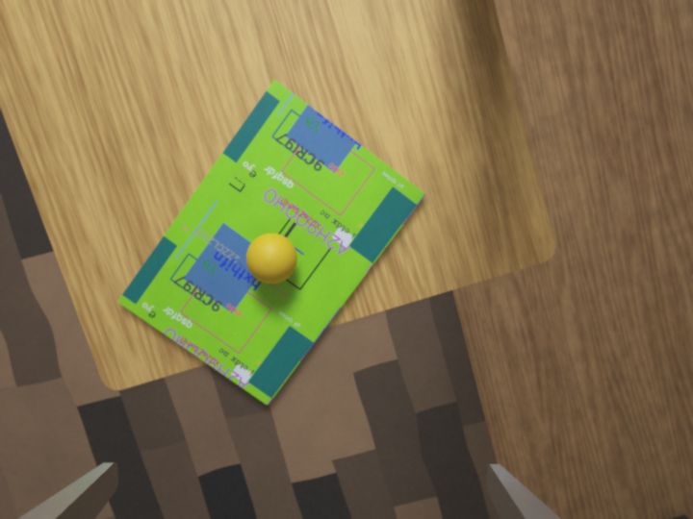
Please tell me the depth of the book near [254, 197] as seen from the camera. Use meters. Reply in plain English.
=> 0.40 m from the camera.
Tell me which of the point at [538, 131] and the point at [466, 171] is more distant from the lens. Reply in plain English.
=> Looks like the point at [538, 131].
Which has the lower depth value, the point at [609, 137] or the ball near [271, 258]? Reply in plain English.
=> Should be the ball near [271, 258].
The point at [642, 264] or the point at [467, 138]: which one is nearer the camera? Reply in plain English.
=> The point at [467, 138] is the nearer one.
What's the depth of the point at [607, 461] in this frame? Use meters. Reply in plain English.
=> Its depth is about 1.43 m.
